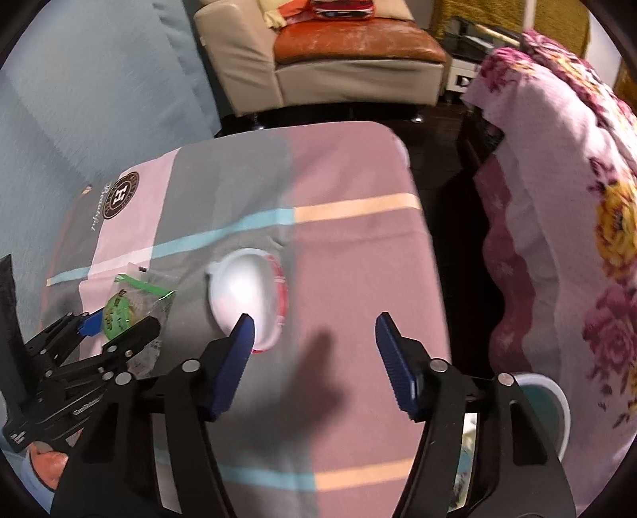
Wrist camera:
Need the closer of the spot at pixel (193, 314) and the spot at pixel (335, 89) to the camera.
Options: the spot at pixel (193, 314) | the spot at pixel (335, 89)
the spot at pixel (193, 314)
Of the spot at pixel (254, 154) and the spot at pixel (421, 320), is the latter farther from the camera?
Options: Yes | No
No
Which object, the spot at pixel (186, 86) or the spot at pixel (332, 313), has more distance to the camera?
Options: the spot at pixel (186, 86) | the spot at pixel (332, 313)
the spot at pixel (186, 86)
